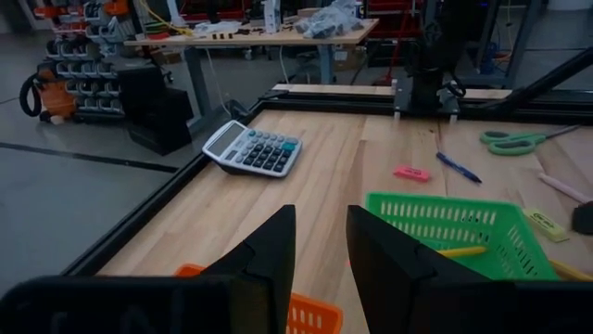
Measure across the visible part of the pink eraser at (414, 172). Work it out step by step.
Physical size ≈ 4.7 cm
Endpoints: (396, 169), (429, 176)
Size in the image = √((429 - 396)² + (176 - 169)²) = 34 px
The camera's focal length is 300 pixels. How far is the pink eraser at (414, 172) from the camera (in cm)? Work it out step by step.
Distance from the camera = focal length · physical size / size in the image = 300 · 4.7 / 34 = 41.5 cm
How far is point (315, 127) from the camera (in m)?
0.610
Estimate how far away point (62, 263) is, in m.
1.485
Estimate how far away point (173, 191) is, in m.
0.451
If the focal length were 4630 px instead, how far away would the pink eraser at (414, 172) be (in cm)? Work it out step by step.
Distance from the camera = focal length · physical size / size in the image = 4630 · 4.7 / 34 = 640.0 cm
